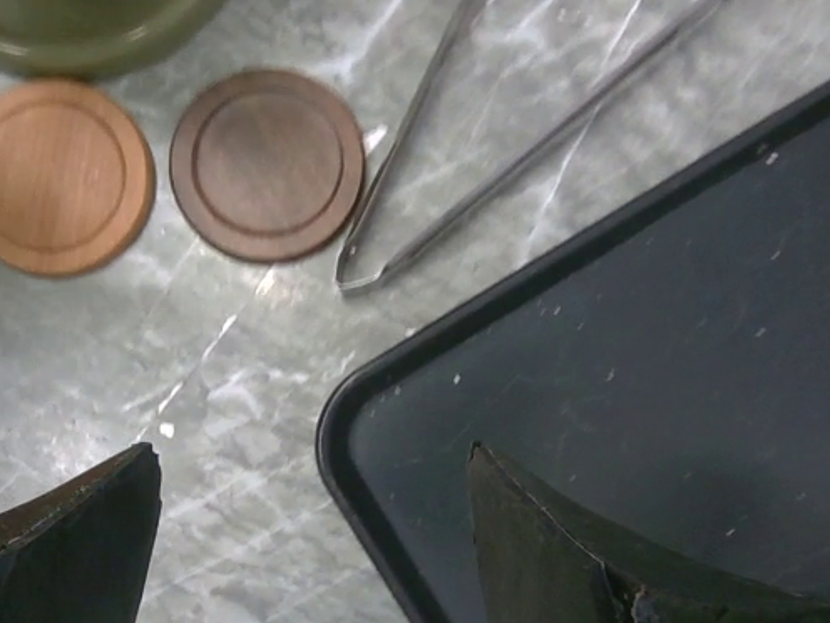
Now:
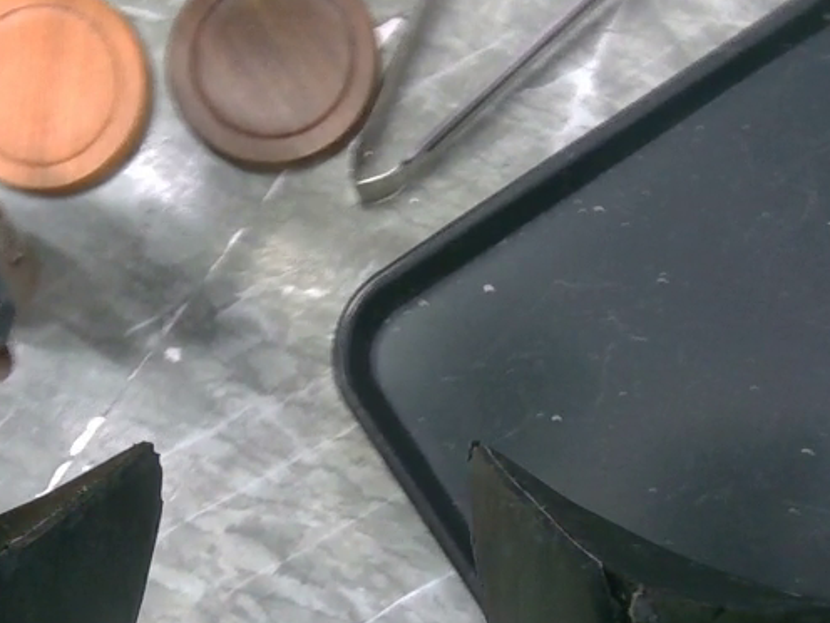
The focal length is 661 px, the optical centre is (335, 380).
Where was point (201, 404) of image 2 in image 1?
[192, 476]
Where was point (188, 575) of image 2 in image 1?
out of view
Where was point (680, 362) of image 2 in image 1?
[624, 451]
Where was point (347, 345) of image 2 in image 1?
[329, 426]
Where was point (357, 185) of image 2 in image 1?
[341, 281]
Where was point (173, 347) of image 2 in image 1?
[167, 423]
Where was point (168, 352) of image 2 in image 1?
[162, 427]
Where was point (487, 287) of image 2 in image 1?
[457, 378]
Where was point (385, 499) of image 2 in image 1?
[357, 568]
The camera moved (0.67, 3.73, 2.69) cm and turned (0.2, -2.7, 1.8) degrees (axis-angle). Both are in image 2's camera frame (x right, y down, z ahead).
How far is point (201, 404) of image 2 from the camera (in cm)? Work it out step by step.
Same point in image 1: (192, 476)
Lens distortion: small
With the camera's turn undone = (192, 476) rotated by (-0.2, 2.7, -1.8) degrees = (227, 481)
Disparity in y = 481 - 404 = 77 px
Pixels from centre = 481 - 380 = 101 px
Depth = (focal length · move down - pixels from centre · move ahead) / disparity = (661 · 3.73 - 101 · 2.69) / 77 = (2465.53 - 271.69) / 77 = 2193.84 / 77 = 28.5 cm
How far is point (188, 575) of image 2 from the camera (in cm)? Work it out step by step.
Same point in image 1: out of view, so can't triangulate
Estimated depth ≈ 27.9 cm
